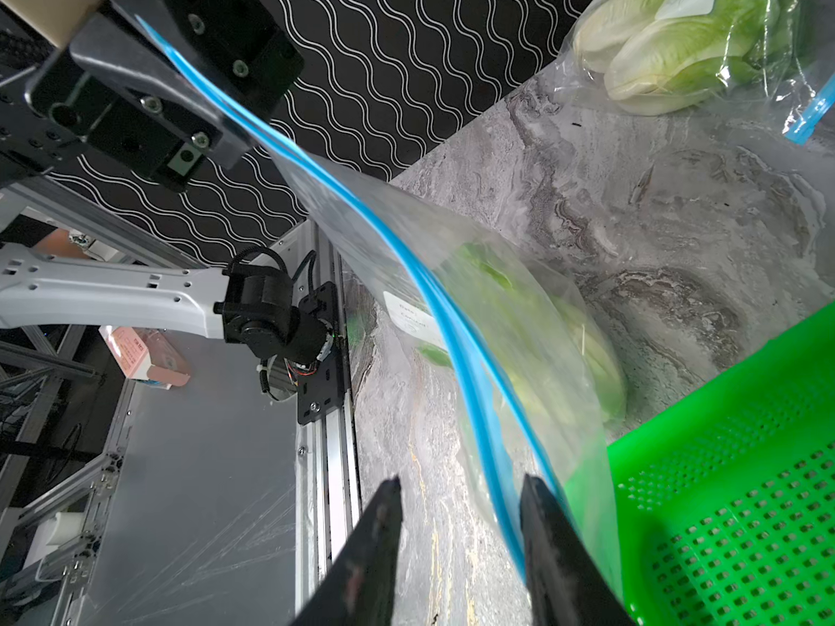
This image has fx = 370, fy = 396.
In image terms, the vertical direction the green basket seen at <811, 488> must move to reach the bagged chinese cabbage seen at <764, 41> is up.
Best lateral move for the gripper to clear the green basket seen at <811, 488>: left.
On the horizontal axis of the image, the bagged chinese cabbage seen at <764, 41> is positioned relative to the gripper on the right.
